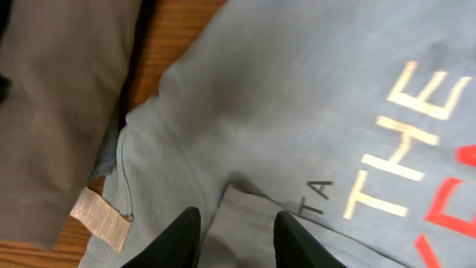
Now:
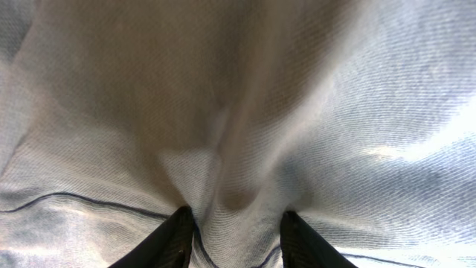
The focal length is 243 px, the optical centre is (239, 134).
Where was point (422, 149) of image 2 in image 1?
out of view
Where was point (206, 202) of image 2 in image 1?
out of view
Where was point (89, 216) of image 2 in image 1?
out of view
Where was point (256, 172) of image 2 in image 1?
out of view
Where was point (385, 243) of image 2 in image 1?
out of view
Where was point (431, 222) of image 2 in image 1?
out of view
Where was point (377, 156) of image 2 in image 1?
out of view
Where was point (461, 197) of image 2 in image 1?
out of view
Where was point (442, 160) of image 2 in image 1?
out of view
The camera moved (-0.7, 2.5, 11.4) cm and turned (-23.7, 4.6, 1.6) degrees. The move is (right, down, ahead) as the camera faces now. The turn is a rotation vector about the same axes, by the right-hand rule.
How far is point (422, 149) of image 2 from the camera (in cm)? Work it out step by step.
In image 1: out of view, so can't triangulate
Depth ≈ 7.0 cm
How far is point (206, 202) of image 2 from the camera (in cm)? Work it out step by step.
In image 1: out of view, so can't triangulate
Depth ≈ 8.8 cm
